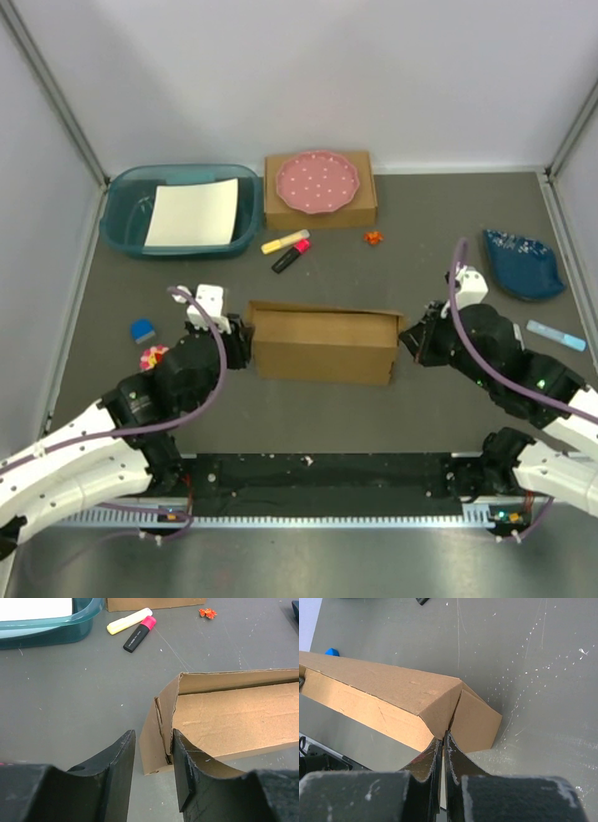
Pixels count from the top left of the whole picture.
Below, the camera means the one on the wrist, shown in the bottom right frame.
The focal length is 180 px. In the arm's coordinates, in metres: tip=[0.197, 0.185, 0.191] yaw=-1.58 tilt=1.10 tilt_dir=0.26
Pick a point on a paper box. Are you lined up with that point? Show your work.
Paper box: pixel (392, 700)
Where the gripper would land if lowered straight down: (470, 737)
Gap right in the picture ≈ -0.031 m
Gap up in the picture ≈ 0.027 m
Picture right, in the arm's axes = (cos(yaw), sin(yaw)) = (cos(-1.58), sin(-1.58)) = (-0.009, -1.000)
Picture up, in the arm's axes = (-sin(yaw), cos(yaw)) = (1.000, -0.009)
Move = gap right × picture right + gap up × picture up = -0.031 × (-0.009, -1.000) + 0.027 × (1.000, -0.009) = (0.027, 0.031) m
New position = tip + move = (0.197, 0.185) + (0.027, 0.031) = (0.224, 0.216) m
Length of the move = √(0.027² + 0.031²) = 0.041 m
Lined up (within 0.02 m)? 0.041 ≥ 0.02, so no
